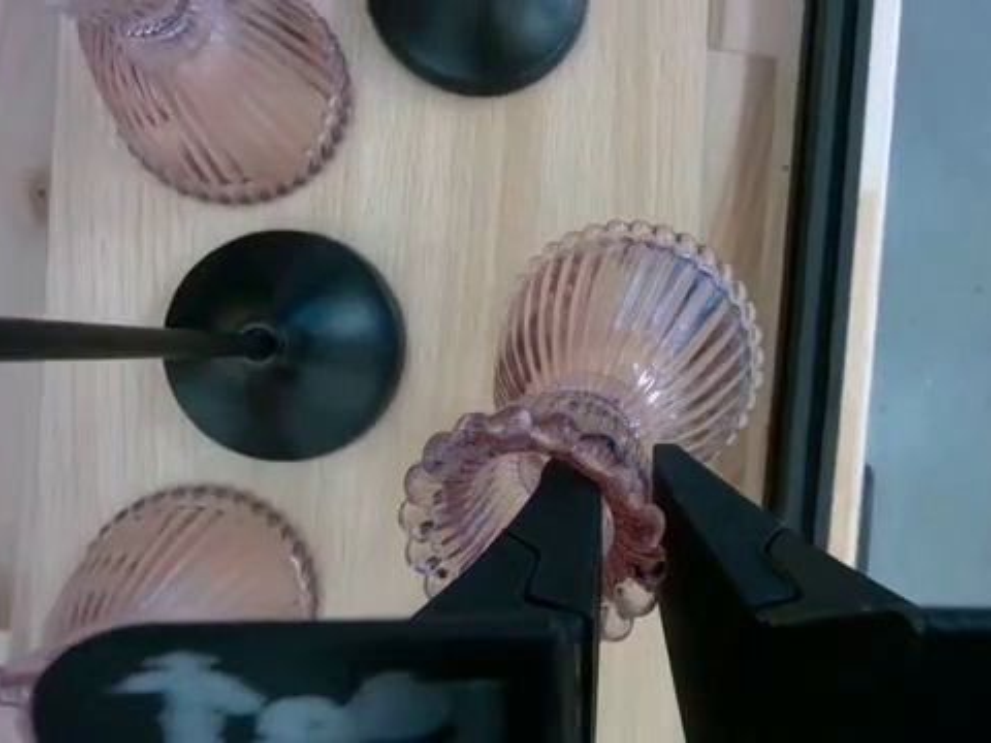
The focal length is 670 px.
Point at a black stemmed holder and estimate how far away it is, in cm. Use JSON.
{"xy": [480, 48], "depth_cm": 19.8}
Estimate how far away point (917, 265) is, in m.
1.184
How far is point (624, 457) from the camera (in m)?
0.097
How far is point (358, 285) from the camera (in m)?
0.196
